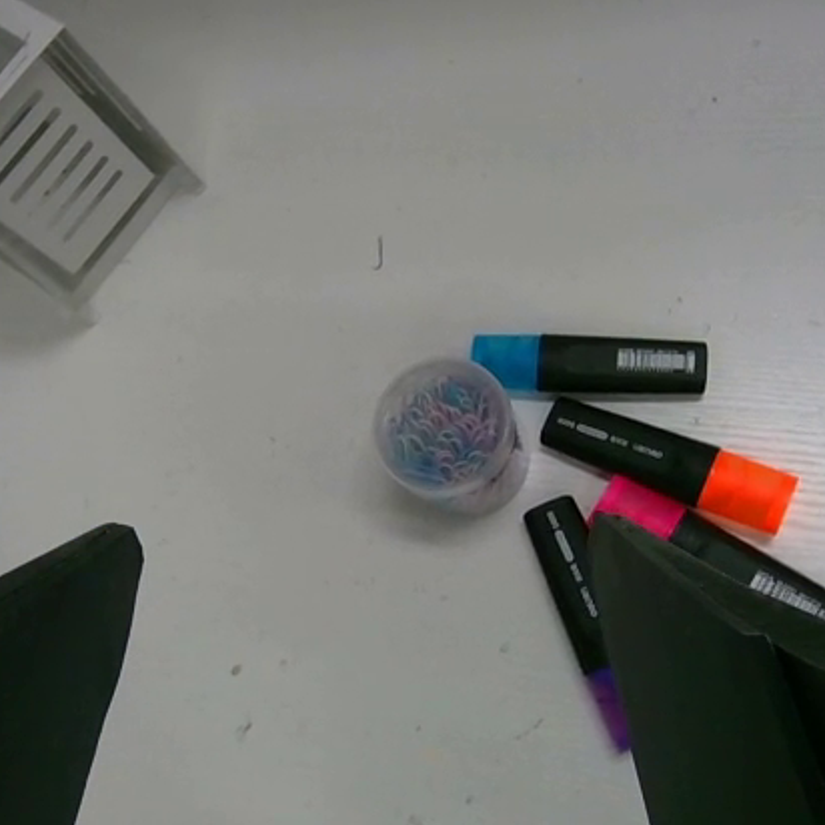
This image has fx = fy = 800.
> After mirroring the image top-to-bottom, is the purple marker at (557, 527) on the left or right side?
1: right
2: left
1
> Which way, left or right in the camera's view, would the orange marker at (703, 477) move if kicked on the side turned toward the purple marker at (557, 527)?
1: right
2: left
1
> If the orange marker at (703, 477) is handed over to where the blue marker at (531, 363) sits, which way does it travel in the image, right or left?
1: left
2: right
1
